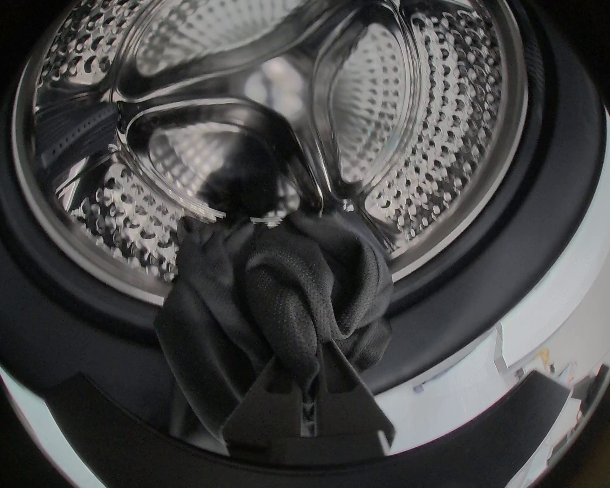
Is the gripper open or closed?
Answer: Closed on the fabric
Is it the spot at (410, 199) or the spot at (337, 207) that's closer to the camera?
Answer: The spot at (410, 199)
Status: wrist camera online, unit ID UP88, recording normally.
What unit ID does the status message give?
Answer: UP88
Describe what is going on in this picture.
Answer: A gripper at the bottom of the view is holding a bunched-up dark cloth at the opening of a washing machine or dryer. Behind it is a shiny metal drum with a pattern of bumps and holes, surrounded by a dark rim. Part of a pale, glossy surface shows at the lower right.
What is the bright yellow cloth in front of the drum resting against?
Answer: The cloth there is black or dark grey, not bright yellow, and it is held by the gripper at the drum's opening.
